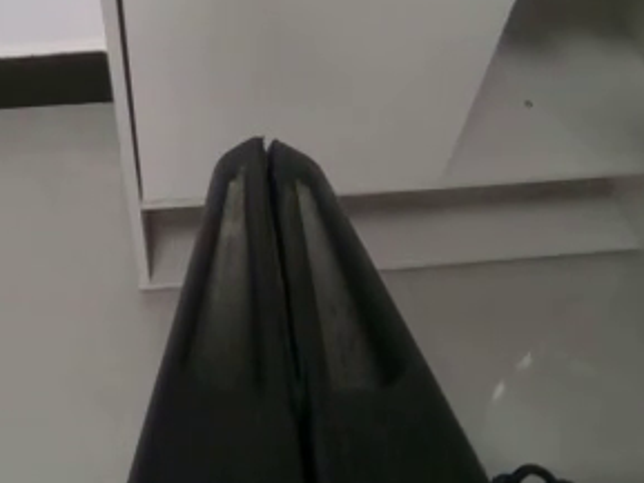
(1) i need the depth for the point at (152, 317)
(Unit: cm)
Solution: That's 71.4 cm.
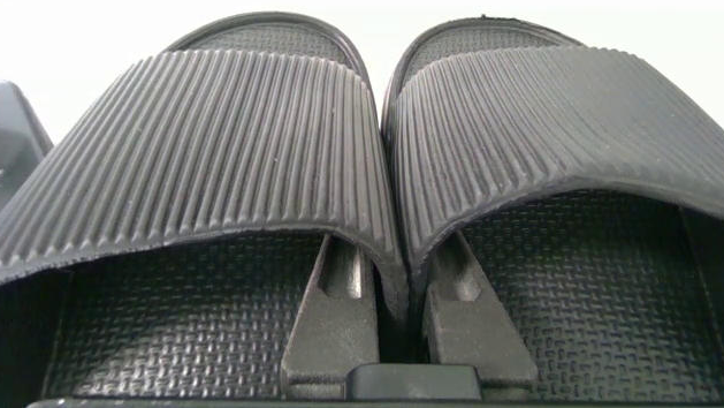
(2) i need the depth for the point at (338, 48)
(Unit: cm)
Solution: That's 13.3 cm.
